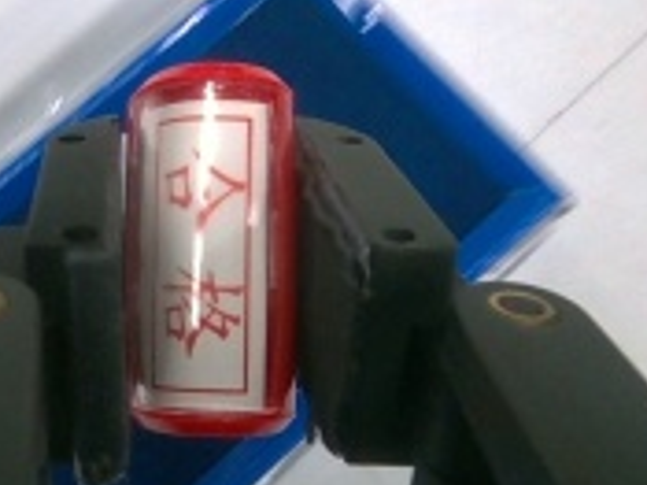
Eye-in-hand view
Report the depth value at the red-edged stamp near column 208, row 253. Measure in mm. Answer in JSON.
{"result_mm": 100}

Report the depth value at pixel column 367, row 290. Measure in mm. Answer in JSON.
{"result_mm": 85}

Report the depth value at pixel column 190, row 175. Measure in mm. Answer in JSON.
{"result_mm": 101}

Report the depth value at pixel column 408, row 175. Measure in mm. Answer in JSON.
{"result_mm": 176}

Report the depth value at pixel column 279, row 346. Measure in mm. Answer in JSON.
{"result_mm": 103}

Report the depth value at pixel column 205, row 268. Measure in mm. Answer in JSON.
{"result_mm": 100}

